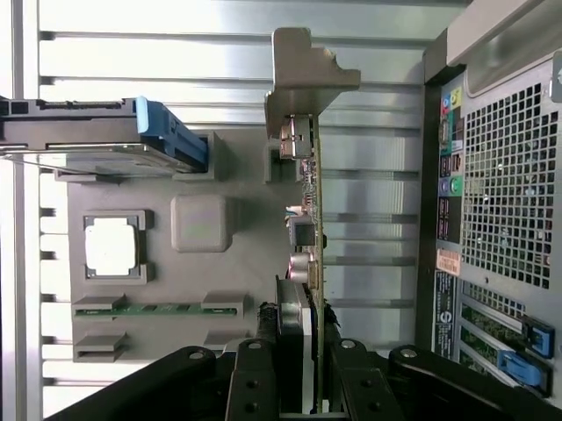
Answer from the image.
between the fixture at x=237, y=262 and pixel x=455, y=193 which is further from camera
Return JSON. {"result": "fixture at x=237, y=262"}
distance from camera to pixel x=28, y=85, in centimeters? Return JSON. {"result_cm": 31.3}
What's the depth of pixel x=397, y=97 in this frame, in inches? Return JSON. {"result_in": 12.3}
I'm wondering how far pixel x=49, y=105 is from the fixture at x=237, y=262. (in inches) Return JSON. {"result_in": 7.6}
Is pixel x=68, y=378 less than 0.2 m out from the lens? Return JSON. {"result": false}
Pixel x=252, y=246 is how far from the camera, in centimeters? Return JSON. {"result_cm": 31.2}
